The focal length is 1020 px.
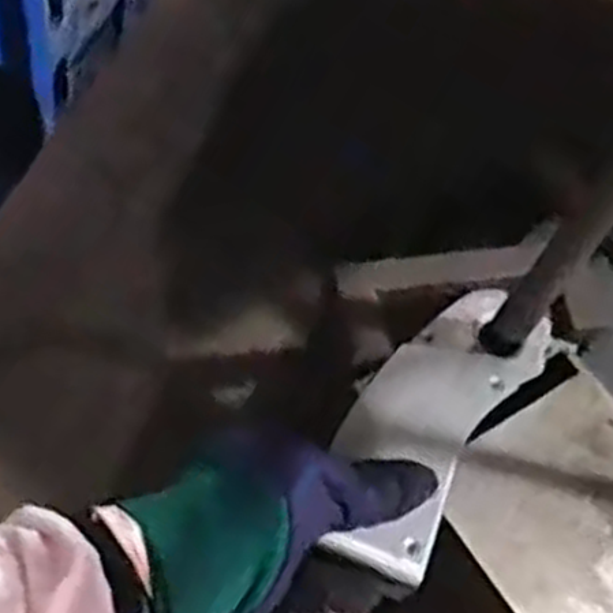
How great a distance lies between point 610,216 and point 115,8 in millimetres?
717

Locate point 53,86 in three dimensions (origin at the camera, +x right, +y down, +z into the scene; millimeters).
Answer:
(-253, -221, 995)

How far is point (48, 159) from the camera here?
71.6 centimetres

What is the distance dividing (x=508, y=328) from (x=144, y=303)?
0.851 ft

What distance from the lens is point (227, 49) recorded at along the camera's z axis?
76.0cm

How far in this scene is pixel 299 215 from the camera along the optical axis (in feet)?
2.645

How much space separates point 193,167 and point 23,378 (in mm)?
208

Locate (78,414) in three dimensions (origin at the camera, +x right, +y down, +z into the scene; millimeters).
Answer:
(-144, 68, 634)

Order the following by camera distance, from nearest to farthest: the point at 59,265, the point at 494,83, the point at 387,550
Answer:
the point at 387,550 < the point at 59,265 < the point at 494,83

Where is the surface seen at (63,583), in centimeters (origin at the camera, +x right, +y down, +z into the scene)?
(-9.0, 10.3, 37.6)

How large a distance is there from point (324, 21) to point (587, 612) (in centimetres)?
49.2

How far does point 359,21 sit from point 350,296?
37.0cm

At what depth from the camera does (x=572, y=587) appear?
0.503m

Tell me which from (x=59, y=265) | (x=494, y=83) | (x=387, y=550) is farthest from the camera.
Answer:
(x=494, y=83)

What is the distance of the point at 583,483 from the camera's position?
1.736 ft

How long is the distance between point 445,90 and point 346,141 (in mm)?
103

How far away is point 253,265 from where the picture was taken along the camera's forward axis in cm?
76.8

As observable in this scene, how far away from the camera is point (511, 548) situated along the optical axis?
50.5 centimetres

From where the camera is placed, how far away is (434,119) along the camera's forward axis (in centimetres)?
86.1

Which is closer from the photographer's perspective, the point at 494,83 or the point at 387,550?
the point at 387,550

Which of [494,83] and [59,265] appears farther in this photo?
[494,83]

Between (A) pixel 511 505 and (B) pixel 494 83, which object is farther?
(B) pixel 494 83

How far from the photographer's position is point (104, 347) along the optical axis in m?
0.655
